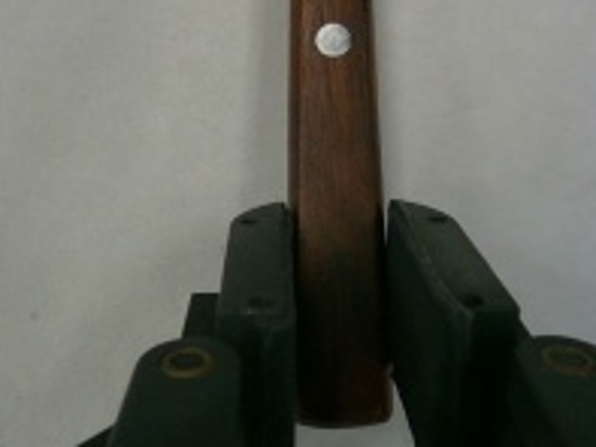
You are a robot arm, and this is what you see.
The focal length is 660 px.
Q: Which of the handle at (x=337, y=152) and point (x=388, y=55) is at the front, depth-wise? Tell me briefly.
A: Should be the handle at (x=337, y=152).
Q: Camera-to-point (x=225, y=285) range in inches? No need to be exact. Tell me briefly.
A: I'd say 3 inches.
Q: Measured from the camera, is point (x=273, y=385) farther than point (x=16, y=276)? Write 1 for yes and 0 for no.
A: 0
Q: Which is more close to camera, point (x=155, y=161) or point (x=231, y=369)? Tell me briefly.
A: Closer: point (x=231, y=369)
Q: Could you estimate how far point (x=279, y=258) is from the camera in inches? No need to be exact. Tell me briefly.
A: 3 inches, roughly.
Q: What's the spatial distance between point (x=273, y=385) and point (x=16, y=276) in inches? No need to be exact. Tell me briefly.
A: roughly 3 inches
